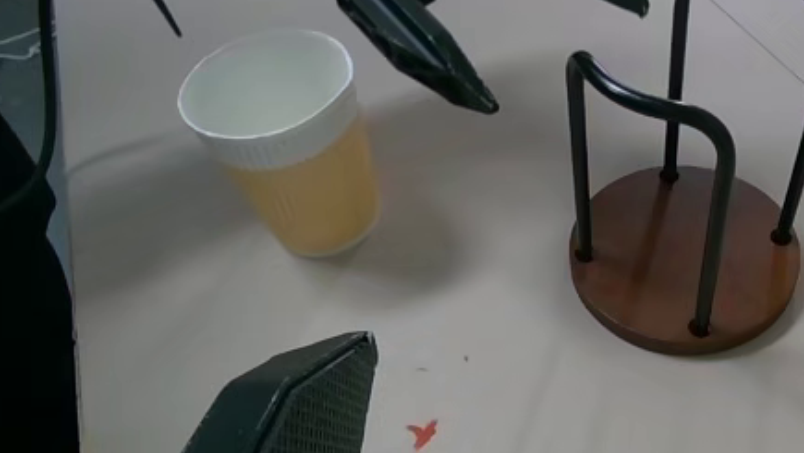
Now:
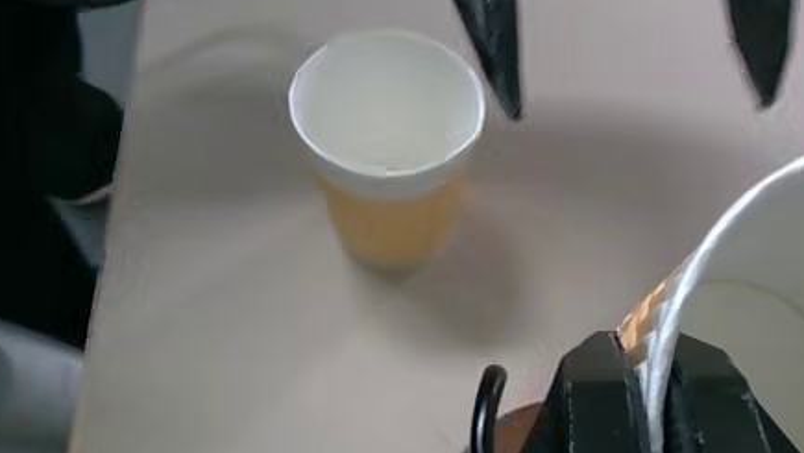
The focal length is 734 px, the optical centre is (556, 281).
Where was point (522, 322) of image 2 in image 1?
[469, 256]
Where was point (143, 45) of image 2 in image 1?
[68, 157]
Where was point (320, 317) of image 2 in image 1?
[283, 312]
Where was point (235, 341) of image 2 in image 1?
[211, 356]
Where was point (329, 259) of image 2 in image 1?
[279, 264]
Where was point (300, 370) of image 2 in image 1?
hidden
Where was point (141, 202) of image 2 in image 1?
[98, 276]
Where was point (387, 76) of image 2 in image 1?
[267, 73]
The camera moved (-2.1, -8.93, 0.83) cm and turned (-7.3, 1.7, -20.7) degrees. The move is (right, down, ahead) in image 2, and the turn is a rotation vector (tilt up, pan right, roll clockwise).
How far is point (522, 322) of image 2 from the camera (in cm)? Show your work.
Same point in image 1: (469, 256)
Lens distortion: small
Without the rotation = (469, 256) rotated by (7.3, -1.7, 20.7) degrees = (477, 129)
Parallax in y = 129 - 322 = -193 px
Pixels from centre = 129 - 281 = -152 px
Depth = (focal length × move down - pixels from centre × move ahead) / parallax = (734 × (-8.93) - (-152) × 0.83) / (-193) = (-6554.62 - (-126.16)) / (-193) = -6428.46 / (-193) = 33.3 cm
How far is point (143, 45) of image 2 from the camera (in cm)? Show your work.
Same point in image 1: (68, 157)
Lens distortion: small
Without the rotation = (68, 157) rotated by (7.3, -1.7, 20.7) degrees = (111, -126)
Parallax in y = -126 - 45 = -171 px
Pixels from centre = -126 - 281 = -407 px
Depth = (focal length × move down - pixels from centre × move ahead) / parallax = (734 × (-8.93) - (-407) × 0.83) / (-171) = (-6554.62 - (-337.81)) / (-171) = -6216.81 / (-171) = 36.4 cm
